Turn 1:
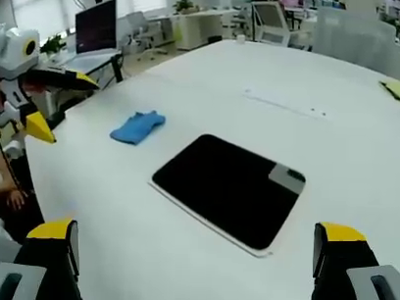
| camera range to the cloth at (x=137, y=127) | 46.7 cm |
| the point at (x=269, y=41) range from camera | 207.8 cm |
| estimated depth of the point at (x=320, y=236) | 8.5 cm |
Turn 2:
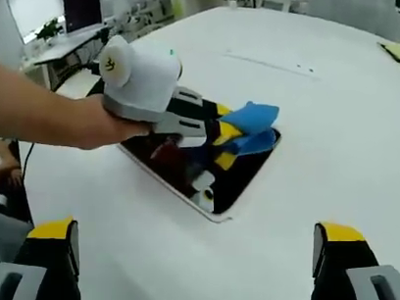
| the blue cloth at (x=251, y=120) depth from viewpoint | 26.5 cm |
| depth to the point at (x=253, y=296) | 15.9 cm |
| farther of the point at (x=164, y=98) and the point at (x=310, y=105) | The point at (x=310, y=105) |
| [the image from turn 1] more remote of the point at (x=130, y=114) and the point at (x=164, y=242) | The point at (x=130, y=114) |
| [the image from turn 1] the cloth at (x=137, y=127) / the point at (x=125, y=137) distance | 4.0 cm |
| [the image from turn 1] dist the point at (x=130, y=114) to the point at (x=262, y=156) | 37.2 cm |
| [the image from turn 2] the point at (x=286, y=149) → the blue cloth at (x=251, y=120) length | 6.7 cm |
